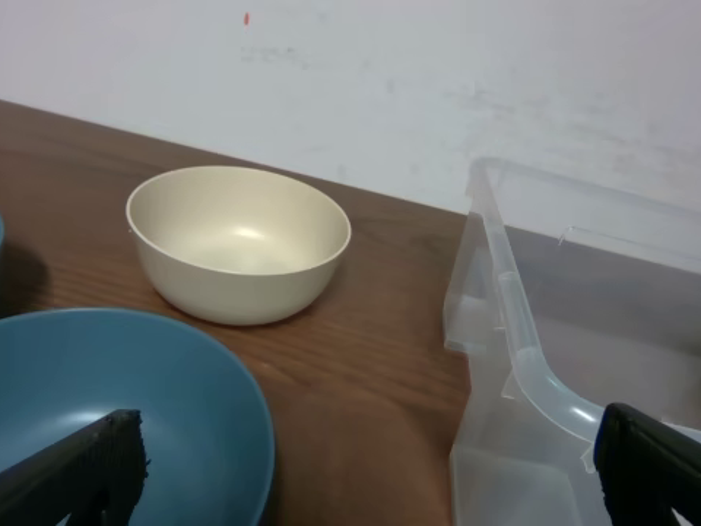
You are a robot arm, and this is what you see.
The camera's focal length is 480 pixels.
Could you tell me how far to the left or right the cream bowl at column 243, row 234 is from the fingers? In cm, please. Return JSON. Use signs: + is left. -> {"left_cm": 11.2}
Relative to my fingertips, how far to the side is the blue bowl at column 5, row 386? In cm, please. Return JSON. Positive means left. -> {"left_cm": 17.8}
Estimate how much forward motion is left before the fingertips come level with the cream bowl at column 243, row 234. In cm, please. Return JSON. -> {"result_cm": 34.2}
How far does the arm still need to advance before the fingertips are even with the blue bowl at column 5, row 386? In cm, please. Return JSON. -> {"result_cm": 11.3}
